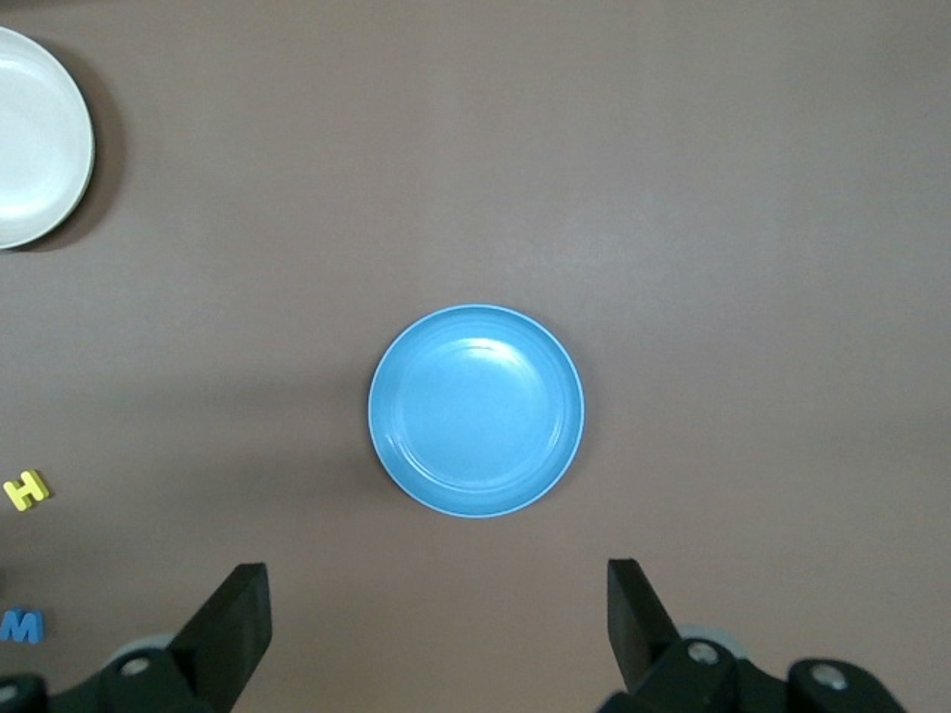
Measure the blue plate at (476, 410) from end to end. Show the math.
Real size ≈ 19.9 cm
Opposite edges: (367, 411), (584, 411)
Apparent size = 584 - 367 = 217 px
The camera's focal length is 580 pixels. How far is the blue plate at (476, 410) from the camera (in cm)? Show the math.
Depth = focal length * real size / apparent size = 580 * 19.9 / 217 = 53.2 cm
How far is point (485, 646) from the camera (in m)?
0.567
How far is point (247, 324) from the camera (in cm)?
54.7
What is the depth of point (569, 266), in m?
0.539
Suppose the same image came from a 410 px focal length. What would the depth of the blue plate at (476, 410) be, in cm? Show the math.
Depth = focal length * real size / apparent size = 410 * 19.9 / 217 = 37.6 cm
